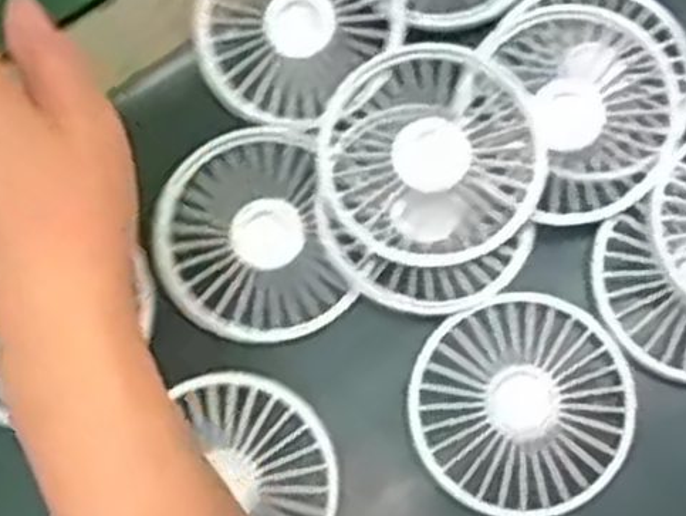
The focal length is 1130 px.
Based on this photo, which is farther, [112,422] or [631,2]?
[631,2]

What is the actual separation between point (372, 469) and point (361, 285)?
0.255 feet

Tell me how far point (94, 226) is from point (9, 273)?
3.0 centimetres

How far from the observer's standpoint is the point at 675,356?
1.486 feet

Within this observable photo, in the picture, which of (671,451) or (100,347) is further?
(671,451)

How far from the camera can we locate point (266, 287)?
0.467 meters

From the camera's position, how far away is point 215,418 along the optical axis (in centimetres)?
45.7

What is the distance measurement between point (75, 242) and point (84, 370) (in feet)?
0.133

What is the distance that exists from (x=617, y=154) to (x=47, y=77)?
8.82 inches

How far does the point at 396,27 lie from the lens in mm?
469

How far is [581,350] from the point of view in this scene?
45.7 cm

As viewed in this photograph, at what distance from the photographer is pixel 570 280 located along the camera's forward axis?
465 millimetres

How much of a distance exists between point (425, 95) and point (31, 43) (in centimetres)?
15.9

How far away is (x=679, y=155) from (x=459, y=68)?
9.6 cm

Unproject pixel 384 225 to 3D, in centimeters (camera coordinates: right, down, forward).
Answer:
(1.7, -1.3, 46.5)

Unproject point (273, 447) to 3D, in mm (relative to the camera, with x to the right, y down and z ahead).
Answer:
(-28, 75, 456)

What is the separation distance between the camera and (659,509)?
0.446 metres

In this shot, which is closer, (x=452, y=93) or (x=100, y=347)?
(x=100, y=347)

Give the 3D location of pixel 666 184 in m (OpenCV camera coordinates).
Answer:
(0.131, -0.030, 0.452)

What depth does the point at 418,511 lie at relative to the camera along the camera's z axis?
46.2 cm

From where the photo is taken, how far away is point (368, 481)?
0.464m
